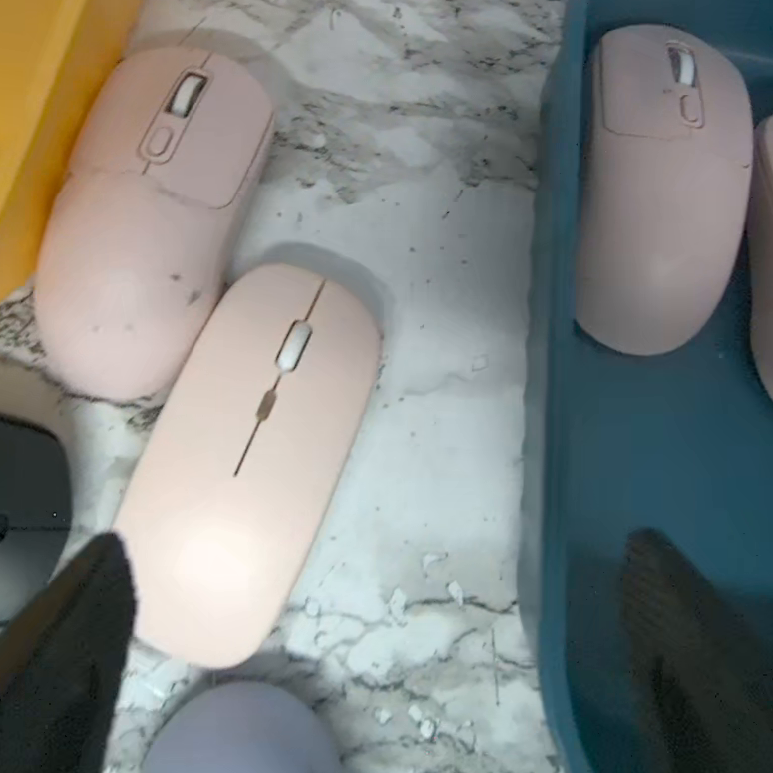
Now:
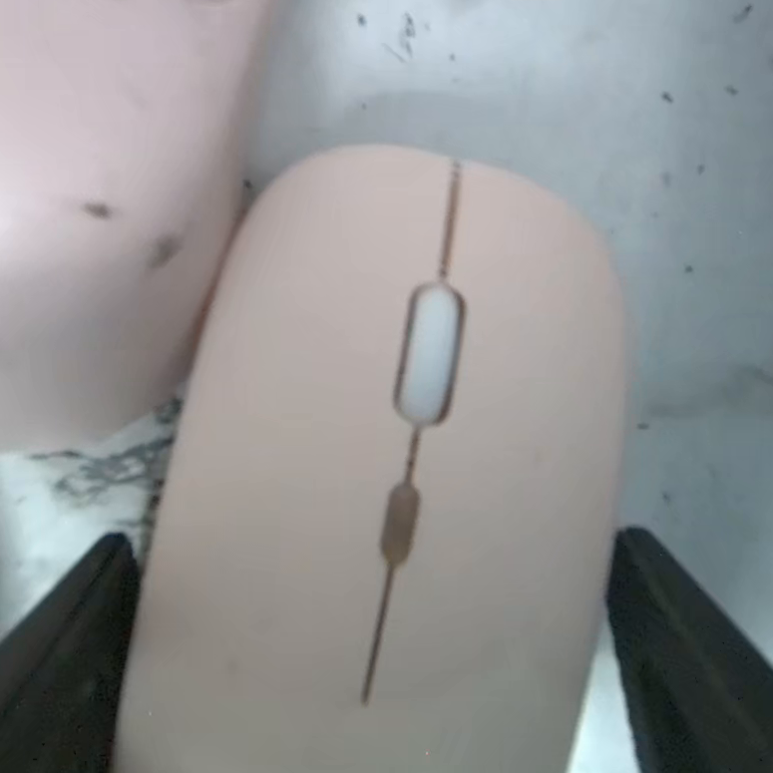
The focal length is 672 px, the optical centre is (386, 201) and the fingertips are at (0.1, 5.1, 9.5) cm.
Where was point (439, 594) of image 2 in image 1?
[278, 437]
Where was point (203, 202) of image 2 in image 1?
[210, 282]
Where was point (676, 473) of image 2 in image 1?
[417, 422]
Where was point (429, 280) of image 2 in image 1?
[300, 319]
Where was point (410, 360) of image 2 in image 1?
[284, 348]
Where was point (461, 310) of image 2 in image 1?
[310, 331]
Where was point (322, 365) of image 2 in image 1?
[246, 347]
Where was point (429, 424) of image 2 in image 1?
[287, 371]
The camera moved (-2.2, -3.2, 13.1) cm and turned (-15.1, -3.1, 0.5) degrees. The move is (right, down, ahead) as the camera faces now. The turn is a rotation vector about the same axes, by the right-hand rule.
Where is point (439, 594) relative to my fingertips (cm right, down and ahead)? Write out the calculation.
Match in image 1: (278, 437)
Lens distortion: small
Corrected for the turn = (278, 437) rotated by (15.1, 3.1, -0.5) degrees = (321, 251)
Parallax in y = 251 - 594 = -343 px
Pixels from centre = 251 - 201 = 50 px
Depth = (focal length · move down - pixels from centre · move ahead) / parallax = (672 · (-3.2) - 50 · 13.1) / (-343) = (-2150.4 - 655) / (-343) = -2805.4 / (-343) = 8.2 cm
Right of the camera ≈ 0.6 cm
Down from the camera ≈ 4.5 cm
From the fingertips = (right, down, depth) - fingertips = (0.6, 4.5, 8.2) - (0.1, 5.1, 9.5) = (0.5, -0.6, -1.3) cm
If I closed now, would that point be between the fingertips? maybe
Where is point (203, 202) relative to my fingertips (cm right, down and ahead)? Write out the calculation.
Match in image 1: (210, 282)
Lens distortion: small, but non-square pixels can throw off triangulation
Estimated depth ≈ 7.8 cm
Right of the camera = (x - centre x) · depth / focal length = (203 - 386) · 7.8 / 672 = -2.1 cm
Down from the camera = (y - centre y) · depth / focal length = (202 - 201) · 7.8 / 672 = 0.0 cm
From the fingertips = (right, down, depth) - fingertips = (-2.1, 0.0, 7.8) - (0.1, 5.1, 9.5) = (-2.2, -5.1, -1.7) cm
If I closed now, would that point be between the fingertips? no
